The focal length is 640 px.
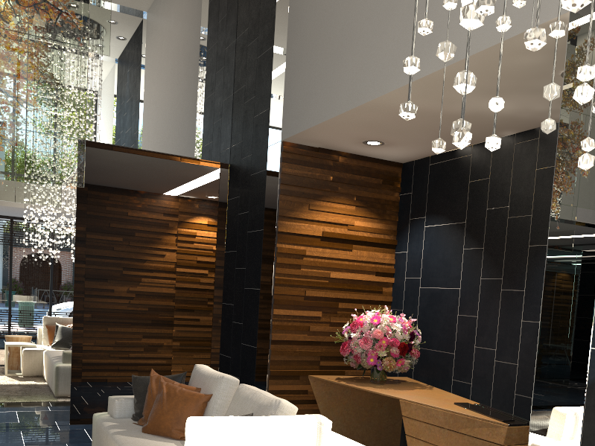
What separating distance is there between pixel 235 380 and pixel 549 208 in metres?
2.57

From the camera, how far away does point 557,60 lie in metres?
3.67

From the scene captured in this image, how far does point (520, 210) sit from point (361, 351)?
166 centimetres

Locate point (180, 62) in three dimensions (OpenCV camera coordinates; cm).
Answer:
(-118, -158, 708)

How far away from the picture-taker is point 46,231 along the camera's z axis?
6.36 metres

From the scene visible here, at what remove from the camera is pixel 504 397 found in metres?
4.78

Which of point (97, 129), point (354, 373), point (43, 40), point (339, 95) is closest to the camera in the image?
point (339, 95)

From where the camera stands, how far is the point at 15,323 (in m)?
6.16

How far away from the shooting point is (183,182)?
8644 millimetres

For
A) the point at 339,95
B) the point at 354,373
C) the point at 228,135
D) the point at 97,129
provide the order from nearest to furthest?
the point at 339,95 < the point at 354,373 < the point at 97,129 < the point at 228,135

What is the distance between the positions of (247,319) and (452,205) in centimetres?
224

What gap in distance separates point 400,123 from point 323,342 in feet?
7.00

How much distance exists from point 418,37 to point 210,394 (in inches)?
103

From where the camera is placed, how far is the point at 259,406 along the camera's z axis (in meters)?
3.58

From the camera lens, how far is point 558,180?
299 cm

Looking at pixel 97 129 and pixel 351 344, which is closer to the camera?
pixel 351 344

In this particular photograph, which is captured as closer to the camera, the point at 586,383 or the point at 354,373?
the point at 586,383

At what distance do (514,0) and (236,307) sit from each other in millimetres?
5184

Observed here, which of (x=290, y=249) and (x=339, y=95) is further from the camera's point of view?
(x=290, y=249)

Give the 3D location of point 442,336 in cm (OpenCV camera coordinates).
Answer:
(129, 99, 557)

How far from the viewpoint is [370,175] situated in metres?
6.35

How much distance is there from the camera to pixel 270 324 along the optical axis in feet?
19.1

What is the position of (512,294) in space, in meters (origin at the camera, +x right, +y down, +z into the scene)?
(1.66, 0.54, 4.89)
